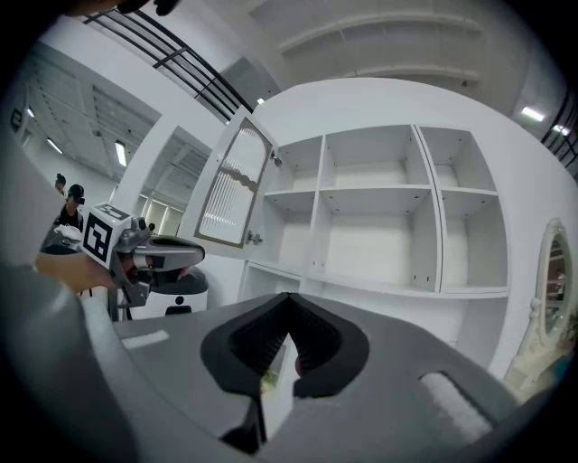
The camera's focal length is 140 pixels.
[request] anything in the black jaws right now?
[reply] A pale strip with bits of green and red shows between the jaws, but I can't tell if it's actually gripped.
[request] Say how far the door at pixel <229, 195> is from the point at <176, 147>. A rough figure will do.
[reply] 204 cm
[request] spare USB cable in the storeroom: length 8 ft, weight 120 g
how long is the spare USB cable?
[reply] The spare USB cable is 8 ft long.
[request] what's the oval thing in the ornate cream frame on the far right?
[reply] a mirror
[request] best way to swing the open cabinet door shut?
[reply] Push gently on its frame rather than the textured panel, and let it turn on its hinges.
